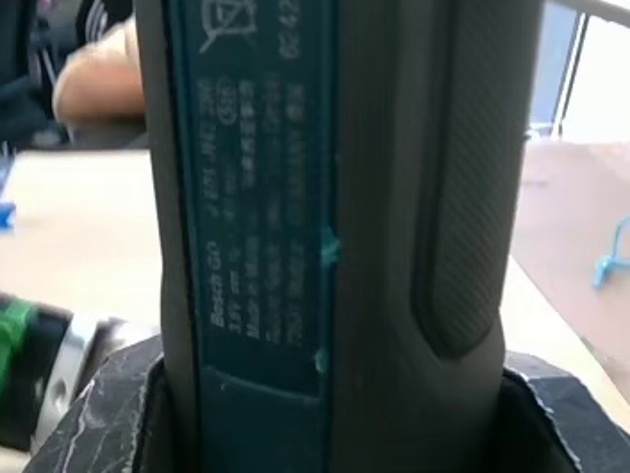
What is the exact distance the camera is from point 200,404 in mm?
69

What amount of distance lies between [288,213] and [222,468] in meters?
0.03

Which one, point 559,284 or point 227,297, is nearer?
point 227,297

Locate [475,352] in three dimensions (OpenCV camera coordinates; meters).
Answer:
(0.016, 0.011, 0.068)

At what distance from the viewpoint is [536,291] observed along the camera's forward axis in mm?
468

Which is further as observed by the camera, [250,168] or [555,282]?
[555,282]

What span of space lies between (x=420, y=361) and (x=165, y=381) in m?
0.03

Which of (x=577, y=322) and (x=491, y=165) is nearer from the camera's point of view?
(x=491, y=165)

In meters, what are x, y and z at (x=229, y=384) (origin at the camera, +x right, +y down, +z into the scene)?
(-0.008, 0.014, 0.066)

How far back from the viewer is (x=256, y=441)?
0.07 meters

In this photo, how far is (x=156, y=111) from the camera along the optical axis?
62 mm

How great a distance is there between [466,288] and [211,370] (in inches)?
0.99

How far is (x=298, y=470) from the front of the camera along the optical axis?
0.07 metres

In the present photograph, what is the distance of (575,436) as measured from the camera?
0.224 ft

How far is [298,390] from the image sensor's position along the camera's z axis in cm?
6.4

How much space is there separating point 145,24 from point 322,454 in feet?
0.14

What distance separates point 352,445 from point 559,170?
622 millimetres

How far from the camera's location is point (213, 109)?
0.193 feet

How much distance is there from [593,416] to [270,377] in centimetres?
3.4

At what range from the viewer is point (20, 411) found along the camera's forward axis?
0.789 feet

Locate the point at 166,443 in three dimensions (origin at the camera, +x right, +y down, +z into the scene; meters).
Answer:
(-0.016, 0.022, 0.073)
